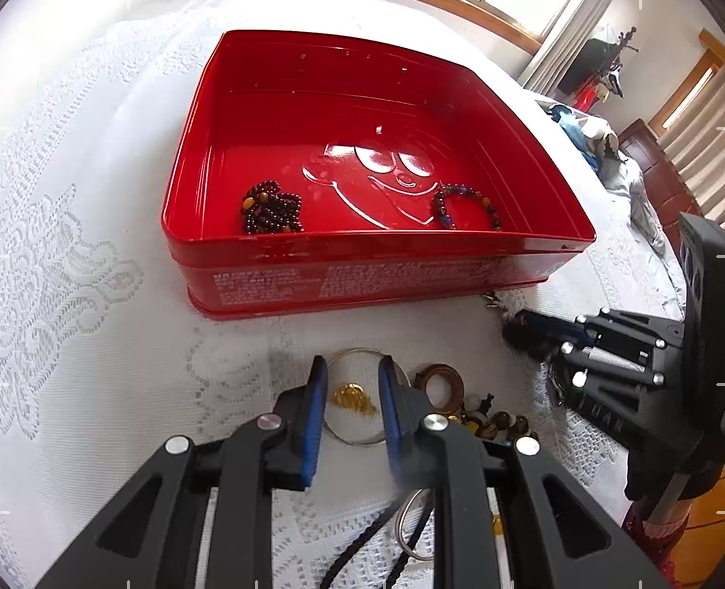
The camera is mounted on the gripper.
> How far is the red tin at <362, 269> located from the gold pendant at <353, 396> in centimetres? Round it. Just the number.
6
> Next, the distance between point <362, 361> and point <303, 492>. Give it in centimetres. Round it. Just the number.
7
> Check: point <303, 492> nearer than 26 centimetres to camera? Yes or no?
yes
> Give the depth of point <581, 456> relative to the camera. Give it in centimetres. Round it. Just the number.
16
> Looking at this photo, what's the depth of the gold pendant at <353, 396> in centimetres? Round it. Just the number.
14
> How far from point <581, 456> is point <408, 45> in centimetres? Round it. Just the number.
64
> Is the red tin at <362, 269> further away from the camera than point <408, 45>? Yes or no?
no
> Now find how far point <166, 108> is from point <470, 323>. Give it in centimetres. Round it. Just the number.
31
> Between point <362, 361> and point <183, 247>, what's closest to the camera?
point <183, 247>
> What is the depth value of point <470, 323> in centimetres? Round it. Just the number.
18
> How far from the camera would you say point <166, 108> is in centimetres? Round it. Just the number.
19
